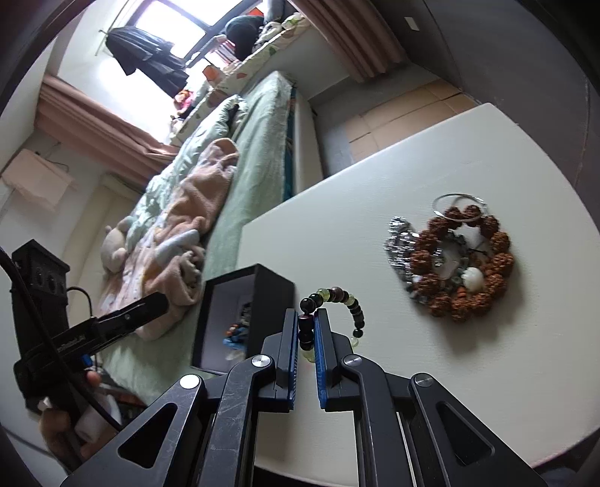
From this vantage point, how far off is point (200, 355)?
A: 89.2 centimetres
B: 46.8 centimetres
C: 24.6 centimetres
D: 169.9 centimetres
C
does point (135, 161) sit closer to the lens than point (338, 104) does
A: No
B: Yes
A
how far is it point (295, 418) to point (447, 374)
A: 29.4 centimetres
B: 14.8 centimetres
B
Which of these is closer to the viewer: point (365, 114) or point (447, 374)?
A: point (365, 114)
B: point (447, 374)
B
Distance between point (135, 278) and point (338, 104) please
A: 324.2 centimetres
B: 155.8 centimetres
B
Does point (295, 418) appear deeper in the image than point (135, 278)?
A: Yes
B: No
B
How far are point (365, 114) and point (200, 355) from each other?
A: 136.6 centimetres
B: 77.2 centimetres
A
